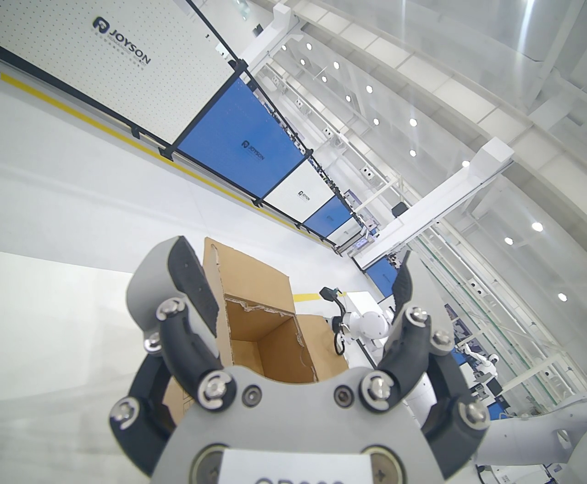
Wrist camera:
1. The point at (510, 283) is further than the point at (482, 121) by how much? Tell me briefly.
About 1.51 m.
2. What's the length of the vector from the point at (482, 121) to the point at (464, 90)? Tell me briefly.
Somewhere around 0.89 m.
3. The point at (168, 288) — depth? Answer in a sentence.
I'd estimate 0.08 m.
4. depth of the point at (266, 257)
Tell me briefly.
Approximately 2.55 m.
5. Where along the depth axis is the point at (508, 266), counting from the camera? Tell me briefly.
Close to 6.16 m.
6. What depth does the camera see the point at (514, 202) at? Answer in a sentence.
It's roughly 5.09 m from the lens.
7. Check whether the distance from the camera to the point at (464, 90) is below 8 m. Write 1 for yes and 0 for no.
1
